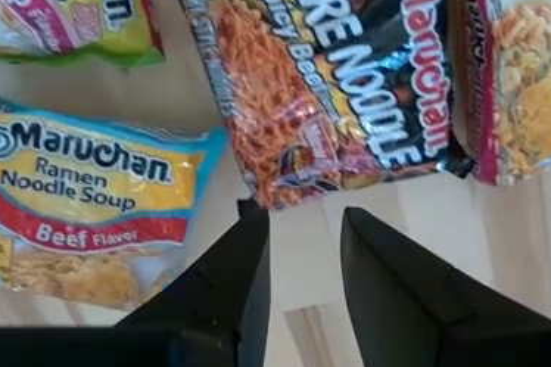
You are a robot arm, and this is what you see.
From the viewpoint of someone standing in front of the camera but facing toward the lens, on which side, right or left, does the Beef packet @ 65,198 sit relative to the dark Fire Noodle packet @ 338,65?
Answer:
right
When laying out callouts, which side of the Beef packet @ 65,198, right or left, is nearer the gripper?
Answer:
right
